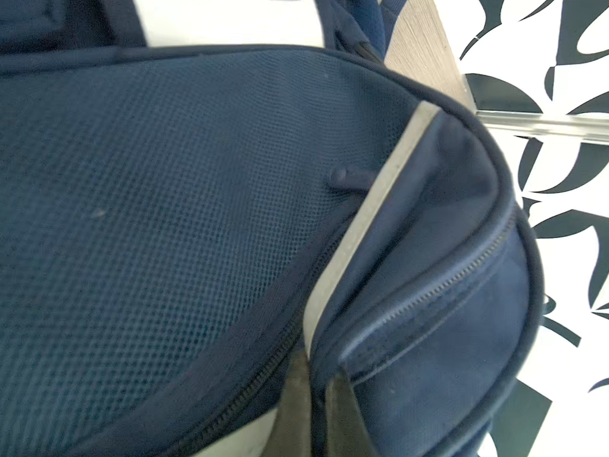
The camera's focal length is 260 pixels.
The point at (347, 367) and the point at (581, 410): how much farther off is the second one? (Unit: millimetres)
370
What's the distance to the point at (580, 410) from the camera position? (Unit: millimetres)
452
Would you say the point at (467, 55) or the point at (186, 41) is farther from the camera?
point at (467, 55)
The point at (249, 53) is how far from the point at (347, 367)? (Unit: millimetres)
113
